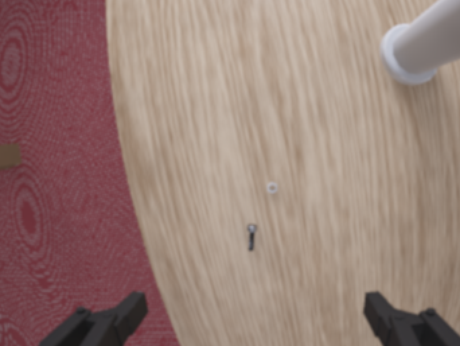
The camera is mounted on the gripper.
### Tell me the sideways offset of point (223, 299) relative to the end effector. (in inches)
2.7 left

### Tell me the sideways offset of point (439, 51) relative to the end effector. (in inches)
7.3 right

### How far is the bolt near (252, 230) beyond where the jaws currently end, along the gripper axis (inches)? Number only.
10.5

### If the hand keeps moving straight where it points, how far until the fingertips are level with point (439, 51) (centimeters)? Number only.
14.5

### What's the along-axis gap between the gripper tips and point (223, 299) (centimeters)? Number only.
28.6

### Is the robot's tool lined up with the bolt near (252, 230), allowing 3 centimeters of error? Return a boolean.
False

